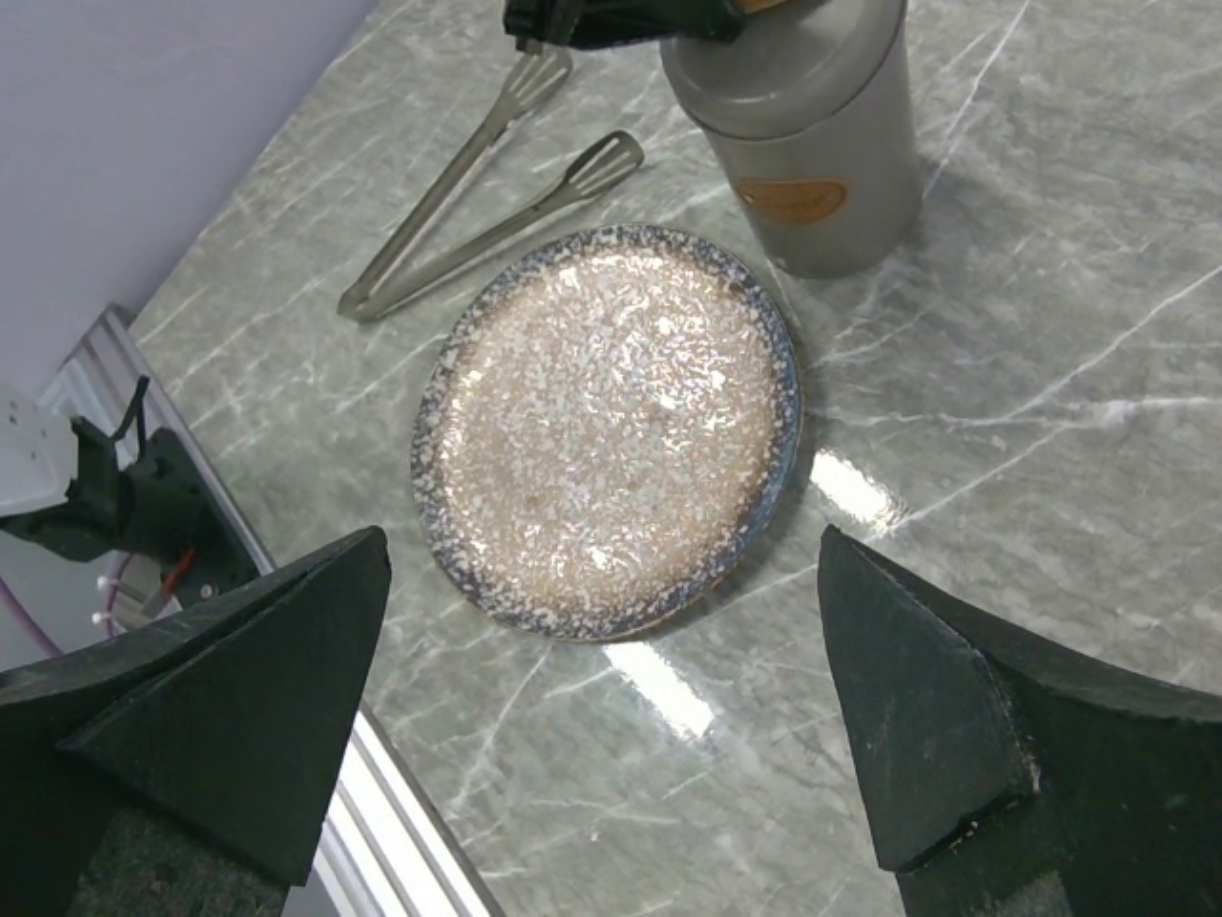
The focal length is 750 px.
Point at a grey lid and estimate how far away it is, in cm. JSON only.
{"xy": [804, 56], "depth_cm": 31.0}
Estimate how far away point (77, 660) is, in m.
0.085
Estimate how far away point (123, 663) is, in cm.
8.1
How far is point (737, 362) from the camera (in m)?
0.460
